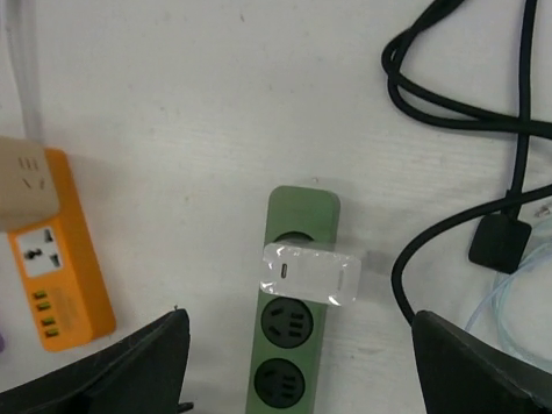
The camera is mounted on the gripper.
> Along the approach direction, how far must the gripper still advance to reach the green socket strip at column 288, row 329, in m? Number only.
0.088
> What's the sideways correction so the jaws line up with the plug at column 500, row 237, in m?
0.122 to the right
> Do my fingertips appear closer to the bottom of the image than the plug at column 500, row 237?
yes
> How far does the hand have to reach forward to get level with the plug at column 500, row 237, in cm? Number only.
11.3
